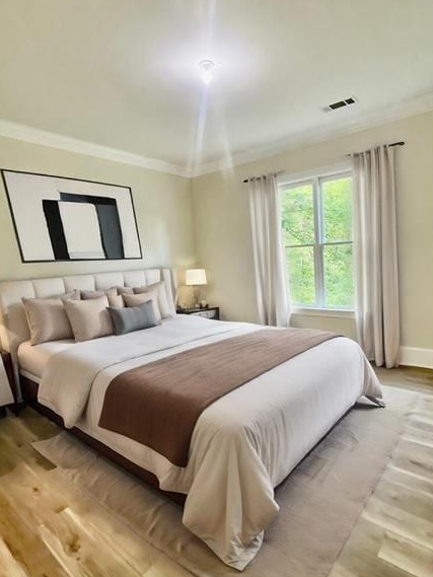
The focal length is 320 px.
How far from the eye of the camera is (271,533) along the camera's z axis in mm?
1597

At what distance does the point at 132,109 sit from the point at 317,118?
1956mm

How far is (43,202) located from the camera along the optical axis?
3.60 meters

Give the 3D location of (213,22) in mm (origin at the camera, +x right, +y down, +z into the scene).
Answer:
(-13, -1633, 1930)

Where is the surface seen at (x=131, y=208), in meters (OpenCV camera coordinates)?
(-1.13, -1.09, 4.40)

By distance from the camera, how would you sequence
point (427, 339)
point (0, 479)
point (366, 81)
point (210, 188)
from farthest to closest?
point (210, 188)
point (427, 339)
point (366, 81)
point (0, 479)

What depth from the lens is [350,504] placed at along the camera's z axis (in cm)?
172

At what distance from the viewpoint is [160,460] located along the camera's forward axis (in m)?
1.73

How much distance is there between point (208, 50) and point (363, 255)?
253 centimetres

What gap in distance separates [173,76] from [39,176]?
194 centimetres

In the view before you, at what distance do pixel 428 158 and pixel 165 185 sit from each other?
11.2 ft

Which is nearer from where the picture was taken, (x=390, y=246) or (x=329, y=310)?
(x=390, y=246)

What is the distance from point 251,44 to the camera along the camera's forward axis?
2139 mm

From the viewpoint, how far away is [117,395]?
79.8 inches

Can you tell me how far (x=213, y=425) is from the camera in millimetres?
1547

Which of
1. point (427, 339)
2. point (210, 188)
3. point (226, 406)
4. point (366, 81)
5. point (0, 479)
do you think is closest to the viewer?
point (226, 406)

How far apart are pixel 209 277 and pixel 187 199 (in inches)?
51.5

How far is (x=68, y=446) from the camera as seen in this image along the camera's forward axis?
254 cm

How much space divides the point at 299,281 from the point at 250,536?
126 inches

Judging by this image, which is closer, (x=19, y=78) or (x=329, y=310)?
(x=19, y=78)

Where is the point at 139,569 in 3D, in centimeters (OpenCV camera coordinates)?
(-34, 125, 149)

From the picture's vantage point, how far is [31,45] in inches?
84.7

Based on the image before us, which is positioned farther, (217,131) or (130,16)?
(217,131)
